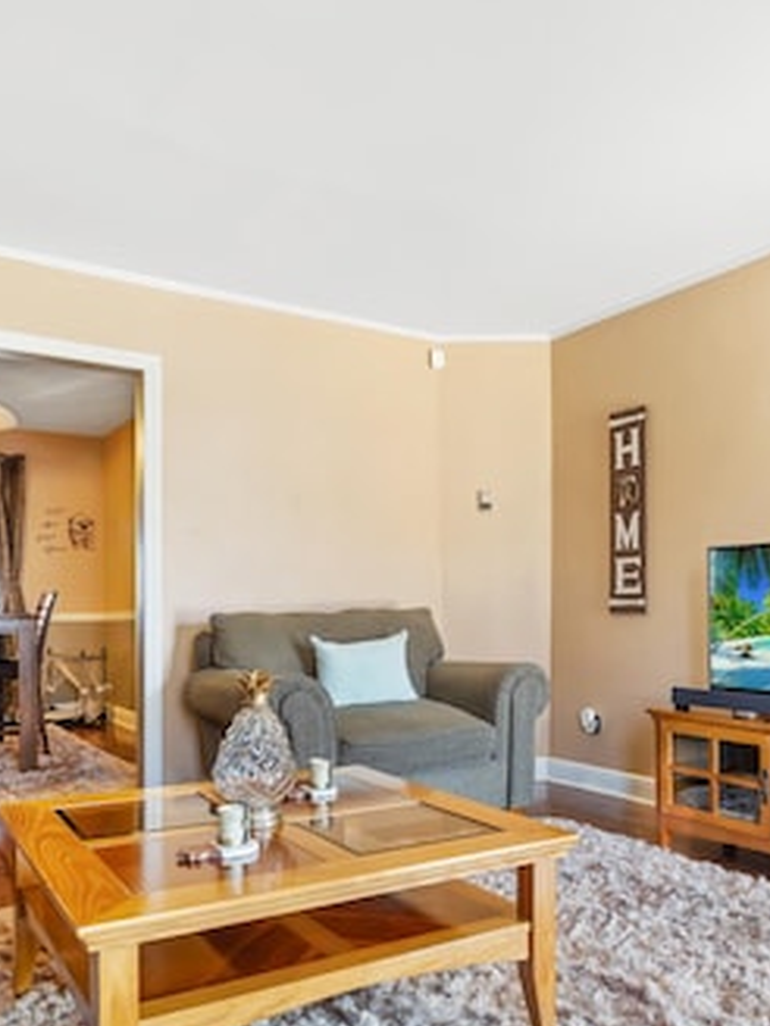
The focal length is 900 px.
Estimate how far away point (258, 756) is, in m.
1.969
